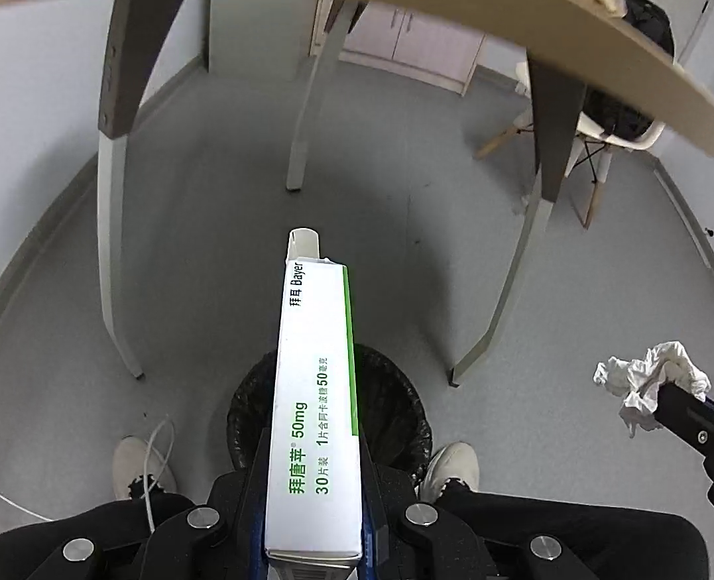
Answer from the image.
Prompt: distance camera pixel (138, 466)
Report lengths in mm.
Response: approx. 541 mm

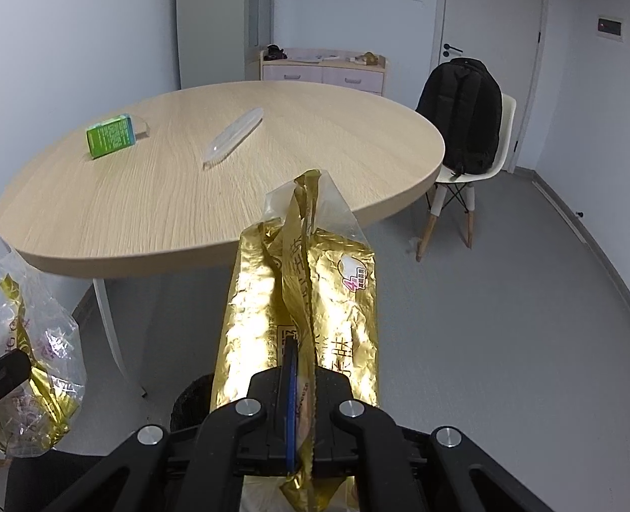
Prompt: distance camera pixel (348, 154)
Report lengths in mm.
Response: approx. 350 mm

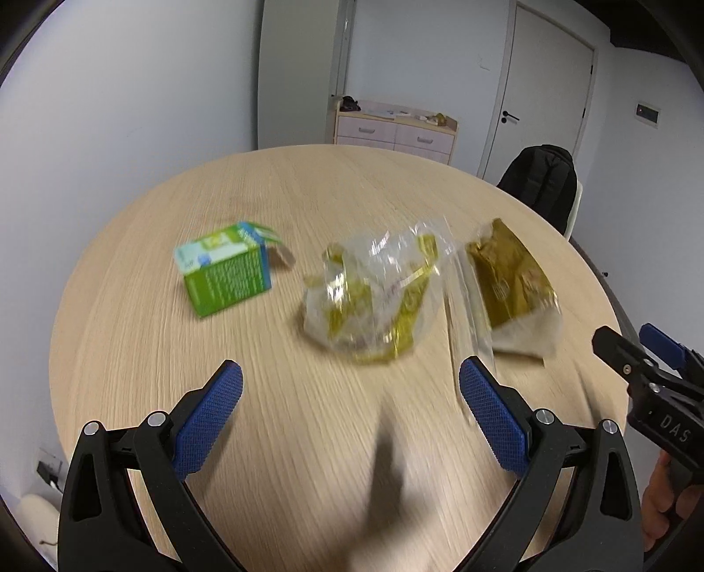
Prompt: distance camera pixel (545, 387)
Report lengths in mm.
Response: approx. 174 mm

